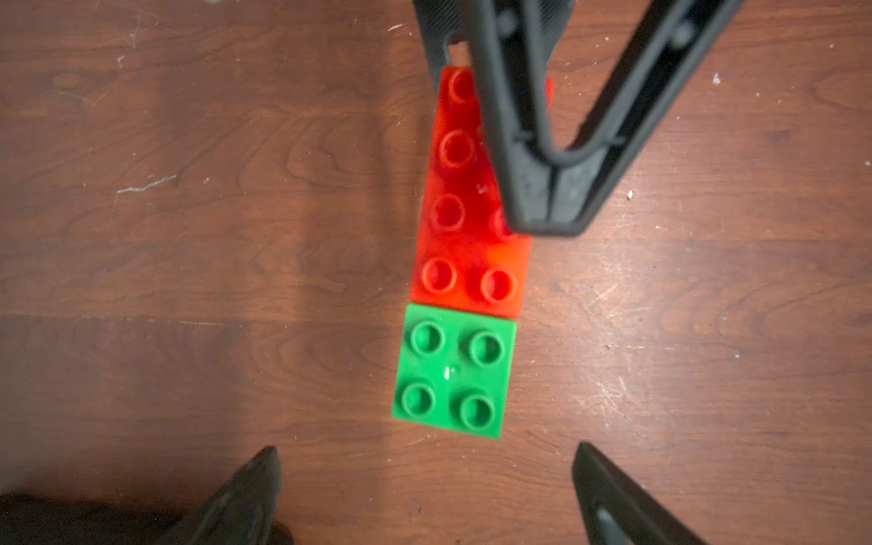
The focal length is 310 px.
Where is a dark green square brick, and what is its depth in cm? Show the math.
Pixel: (458, 347)
Edge pixels: (444, 429), (463, 312)
Size in pixels = √((463 - 444)² + (429 - 312)²) = 119 px
Physical size ≈ 3.1 cm
Distance from the camera = focal length · physical size / size in pixels = 310 · 3.1 / 119 = 8.1 cm
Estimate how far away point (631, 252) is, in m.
0.212
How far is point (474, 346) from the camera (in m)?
0.083
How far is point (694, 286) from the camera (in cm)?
20.8
